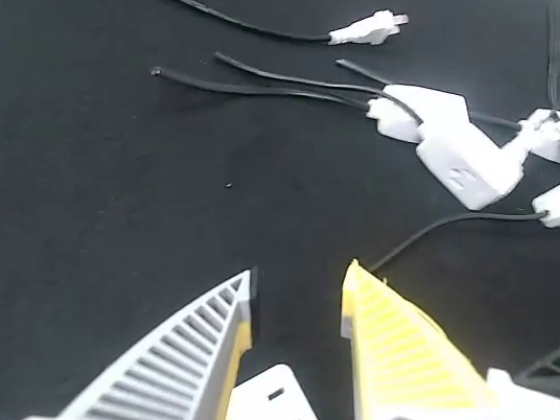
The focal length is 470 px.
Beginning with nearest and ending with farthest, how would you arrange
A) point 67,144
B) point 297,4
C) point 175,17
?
point 67,144
point 175,17
point 297,4

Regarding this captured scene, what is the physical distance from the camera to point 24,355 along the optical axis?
0.177 metres

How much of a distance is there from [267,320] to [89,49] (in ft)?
0.574

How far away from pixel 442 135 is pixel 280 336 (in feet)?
0.441

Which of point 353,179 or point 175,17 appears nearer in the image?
point 353,179

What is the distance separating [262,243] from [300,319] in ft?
0.128

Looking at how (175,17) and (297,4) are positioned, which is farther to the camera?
(297,4)

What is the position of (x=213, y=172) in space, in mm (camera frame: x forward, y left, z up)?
(238, 33, 19)

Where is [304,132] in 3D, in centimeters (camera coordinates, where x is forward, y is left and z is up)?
(26.8, -1.4, 4.4)

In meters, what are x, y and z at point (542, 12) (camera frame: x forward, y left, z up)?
(0.414, -0.230, 0.173)

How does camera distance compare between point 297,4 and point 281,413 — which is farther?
point 297,4

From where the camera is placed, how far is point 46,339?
0.181 metres

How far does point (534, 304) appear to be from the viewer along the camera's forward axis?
0.249 metres

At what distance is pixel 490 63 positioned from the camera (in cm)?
35.2

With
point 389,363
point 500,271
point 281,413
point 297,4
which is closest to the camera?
point 389,363

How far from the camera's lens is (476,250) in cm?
25.7

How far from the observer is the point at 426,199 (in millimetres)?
266

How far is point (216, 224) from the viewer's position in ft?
0.736

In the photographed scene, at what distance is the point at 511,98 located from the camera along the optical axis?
0.336 m

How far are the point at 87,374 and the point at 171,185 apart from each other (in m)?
0.091

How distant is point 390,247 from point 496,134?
5.08 inches

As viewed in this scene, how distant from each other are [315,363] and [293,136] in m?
0.123

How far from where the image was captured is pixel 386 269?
236 mm
